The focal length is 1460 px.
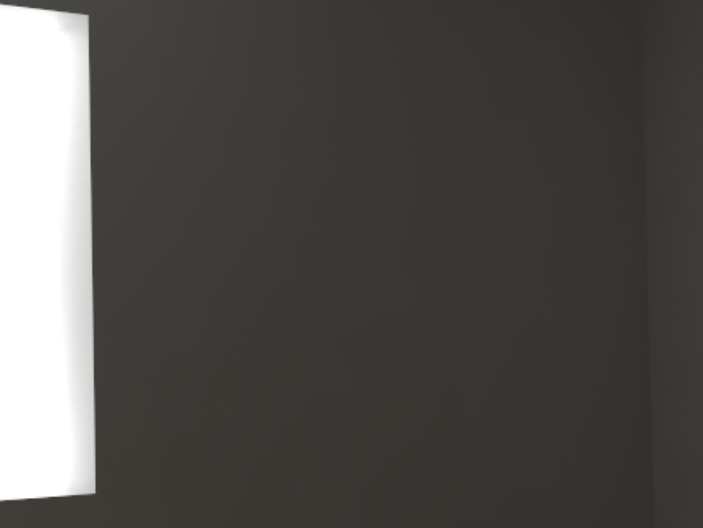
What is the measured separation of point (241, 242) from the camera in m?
4.09

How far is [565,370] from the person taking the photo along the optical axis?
4.71m

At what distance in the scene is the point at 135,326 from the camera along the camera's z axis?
3897 mm

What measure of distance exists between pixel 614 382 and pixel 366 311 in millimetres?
1013

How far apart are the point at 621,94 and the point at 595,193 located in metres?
0.36

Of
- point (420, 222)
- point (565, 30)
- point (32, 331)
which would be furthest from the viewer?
point (565, 30)

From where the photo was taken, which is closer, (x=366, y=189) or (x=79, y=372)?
(x=79, y=372)

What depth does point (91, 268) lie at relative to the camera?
3.85 m

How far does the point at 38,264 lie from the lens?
419cm

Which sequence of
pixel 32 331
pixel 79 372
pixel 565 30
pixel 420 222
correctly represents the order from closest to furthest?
pixel 79 372 < pixel 32 331 < pixel 420 222 < pixel 565 30

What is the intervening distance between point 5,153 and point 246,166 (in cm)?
68

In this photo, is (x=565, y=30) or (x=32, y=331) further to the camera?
(x=565, y=30)

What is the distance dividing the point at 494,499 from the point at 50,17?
196cm

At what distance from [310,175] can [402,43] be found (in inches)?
21.1

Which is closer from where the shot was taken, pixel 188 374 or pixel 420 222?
pixel 188 374

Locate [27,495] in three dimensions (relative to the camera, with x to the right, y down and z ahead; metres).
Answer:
(-0.84, 0.60, 3.78)

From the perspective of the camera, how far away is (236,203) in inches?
161

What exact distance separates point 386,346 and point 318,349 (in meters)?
0.23

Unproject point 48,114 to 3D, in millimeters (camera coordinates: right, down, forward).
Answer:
(-872, -430, 4242)

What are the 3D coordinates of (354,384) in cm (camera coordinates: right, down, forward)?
(1, 35, 426)

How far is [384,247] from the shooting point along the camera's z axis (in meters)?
4.35

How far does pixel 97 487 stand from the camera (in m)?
3.81

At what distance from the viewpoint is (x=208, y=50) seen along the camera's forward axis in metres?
4.08
